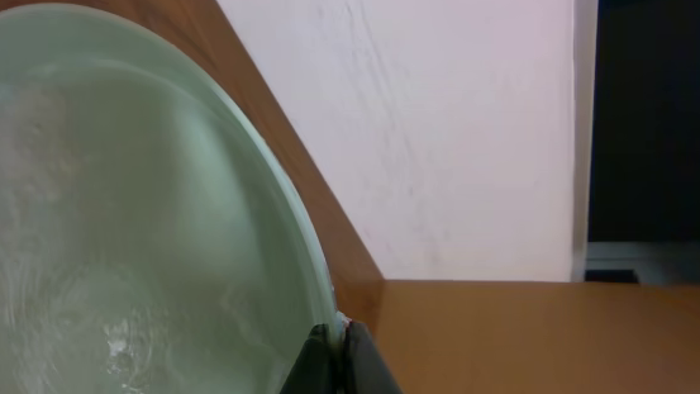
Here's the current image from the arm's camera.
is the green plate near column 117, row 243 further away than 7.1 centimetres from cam Yes
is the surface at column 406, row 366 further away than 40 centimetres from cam Yes
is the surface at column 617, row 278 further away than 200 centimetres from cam No
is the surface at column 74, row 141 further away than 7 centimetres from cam Yes
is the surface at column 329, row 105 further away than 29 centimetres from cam Yes
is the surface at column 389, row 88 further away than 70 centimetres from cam No
